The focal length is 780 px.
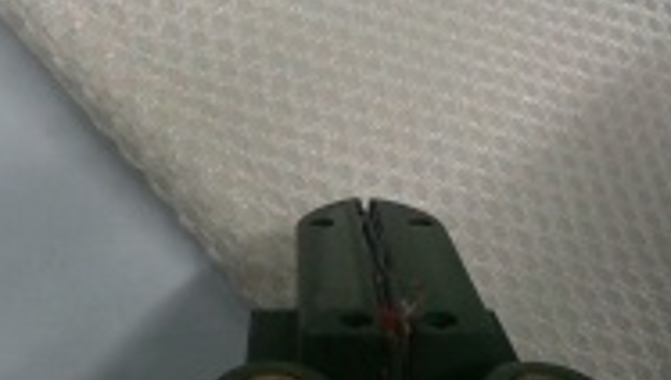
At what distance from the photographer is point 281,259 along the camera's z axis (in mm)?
113

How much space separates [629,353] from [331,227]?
5.7cm

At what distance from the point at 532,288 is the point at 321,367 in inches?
2.28

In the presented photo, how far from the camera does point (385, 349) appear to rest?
0.08 meters

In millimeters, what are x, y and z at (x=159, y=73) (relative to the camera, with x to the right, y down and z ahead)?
(-27, -18, 121)

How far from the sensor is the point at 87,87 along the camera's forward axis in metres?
0.12

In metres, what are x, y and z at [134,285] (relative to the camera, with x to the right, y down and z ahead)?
(-0.029, 0.014, 0.111)

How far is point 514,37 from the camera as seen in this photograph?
5.69 inches

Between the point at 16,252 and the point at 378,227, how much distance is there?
0.05 m

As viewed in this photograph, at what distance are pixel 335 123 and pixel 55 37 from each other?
0.04 meters

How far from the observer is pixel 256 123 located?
12.3 centimetres

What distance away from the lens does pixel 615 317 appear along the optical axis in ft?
0.41

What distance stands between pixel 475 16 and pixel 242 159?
0.05 meters

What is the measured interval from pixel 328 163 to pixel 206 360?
0.121 feet

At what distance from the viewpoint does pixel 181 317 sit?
11.1 centimetres

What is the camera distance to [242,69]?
12.6cm

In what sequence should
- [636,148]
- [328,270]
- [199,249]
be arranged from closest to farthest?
[328,270], [199,249], [636,148]

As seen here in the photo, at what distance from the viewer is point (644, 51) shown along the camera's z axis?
0.496 feet

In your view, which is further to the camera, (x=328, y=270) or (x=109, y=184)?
(x=109, y=184)

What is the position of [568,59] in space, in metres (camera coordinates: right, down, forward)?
(0.042, -0.024, 0.146)

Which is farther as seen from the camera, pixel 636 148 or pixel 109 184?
pixel 636 148

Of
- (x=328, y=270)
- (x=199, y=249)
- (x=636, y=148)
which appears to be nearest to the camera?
(x=328, y=270)
